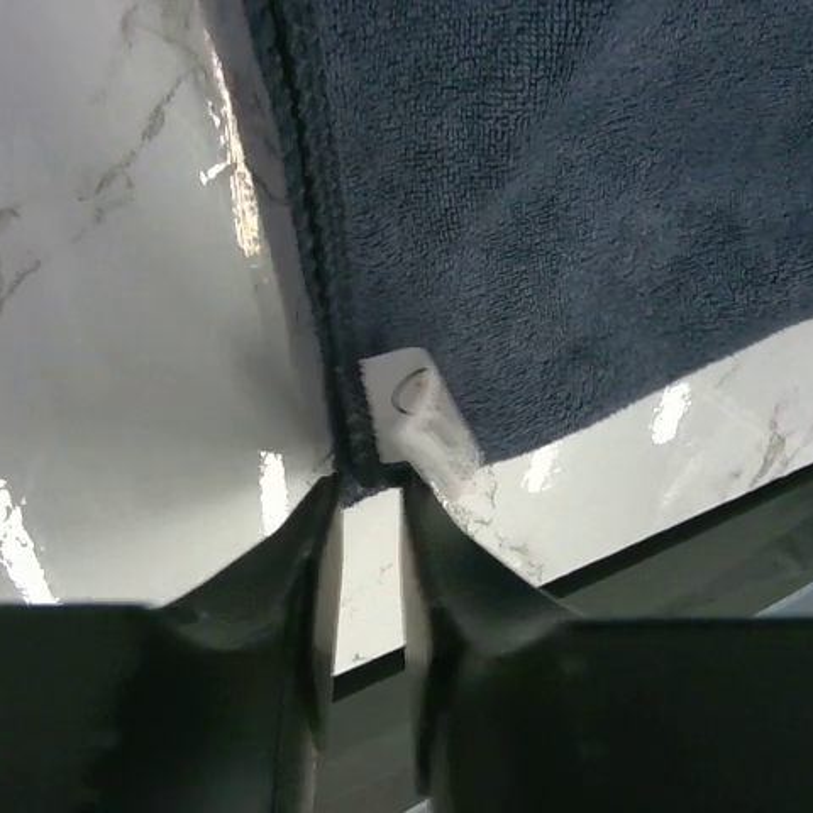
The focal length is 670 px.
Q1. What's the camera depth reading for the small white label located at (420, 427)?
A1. 14.5 centimetres.

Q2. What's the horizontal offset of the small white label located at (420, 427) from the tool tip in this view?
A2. Right 1.2 centimetres.

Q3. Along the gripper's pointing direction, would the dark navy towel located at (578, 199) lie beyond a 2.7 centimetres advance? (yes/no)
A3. Yes.

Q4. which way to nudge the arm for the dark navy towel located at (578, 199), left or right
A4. Right.

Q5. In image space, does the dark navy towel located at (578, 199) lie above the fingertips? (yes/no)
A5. Yes.

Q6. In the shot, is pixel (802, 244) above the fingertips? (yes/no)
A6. Yes.

